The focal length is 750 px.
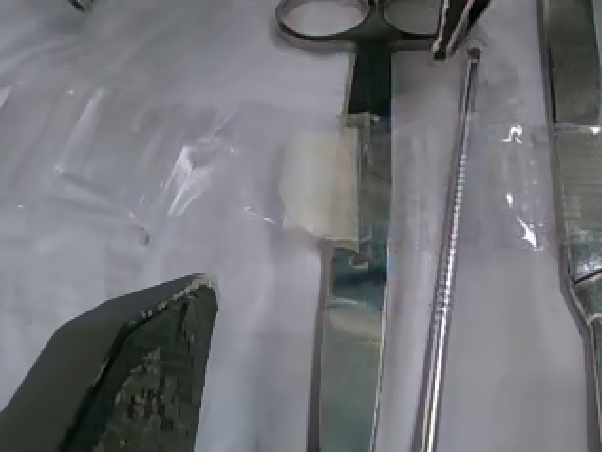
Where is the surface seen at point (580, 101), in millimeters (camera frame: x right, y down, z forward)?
(54, -24, 140)

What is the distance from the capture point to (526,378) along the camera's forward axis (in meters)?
0.101

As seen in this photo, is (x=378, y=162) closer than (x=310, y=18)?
Yes

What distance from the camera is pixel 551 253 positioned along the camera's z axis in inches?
4.53

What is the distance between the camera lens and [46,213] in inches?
5.35

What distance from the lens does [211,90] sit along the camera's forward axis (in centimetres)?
15.8

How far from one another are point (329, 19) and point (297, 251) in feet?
0.238

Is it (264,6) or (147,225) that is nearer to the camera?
(147,225)

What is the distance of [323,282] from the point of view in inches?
4.57

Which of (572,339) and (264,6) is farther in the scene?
(264,6)

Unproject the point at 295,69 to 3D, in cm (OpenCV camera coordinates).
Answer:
(-0.1, -3.3, 16.0)

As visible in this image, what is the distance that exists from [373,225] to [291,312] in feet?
0.069

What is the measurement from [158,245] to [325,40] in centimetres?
6.4

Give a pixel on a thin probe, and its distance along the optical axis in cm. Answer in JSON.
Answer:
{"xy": [439, 320], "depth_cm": 10.9}

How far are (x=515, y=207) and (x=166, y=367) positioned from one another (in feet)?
0.222

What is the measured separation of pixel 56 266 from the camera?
0.126 metres

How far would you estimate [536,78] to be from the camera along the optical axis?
0.482 feet

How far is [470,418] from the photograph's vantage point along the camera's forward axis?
0.322 ft
